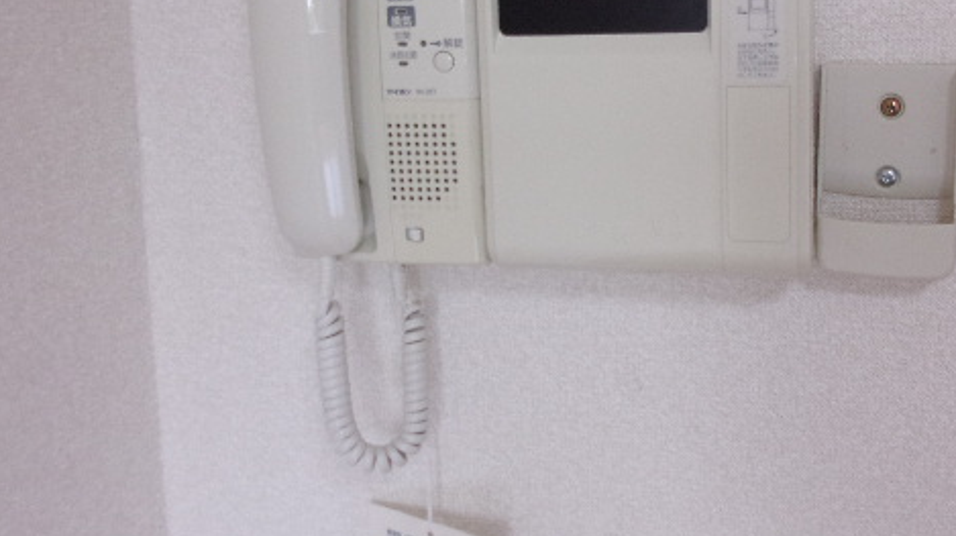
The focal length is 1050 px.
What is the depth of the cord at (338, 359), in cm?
53.3
